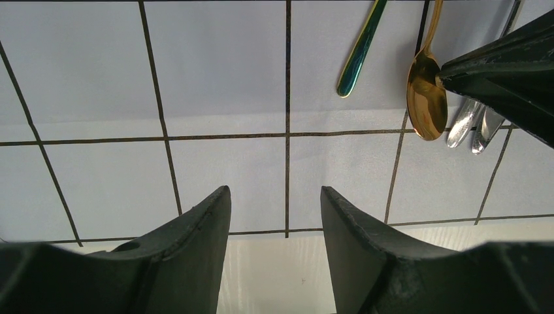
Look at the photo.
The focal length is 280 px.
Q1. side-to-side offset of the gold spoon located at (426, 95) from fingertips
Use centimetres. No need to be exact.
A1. right by 9 centimetres

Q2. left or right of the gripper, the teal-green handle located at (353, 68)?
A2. right

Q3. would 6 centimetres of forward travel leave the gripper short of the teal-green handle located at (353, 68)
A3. yep

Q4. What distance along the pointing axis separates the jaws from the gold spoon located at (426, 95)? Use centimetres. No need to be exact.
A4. 6 centimetres

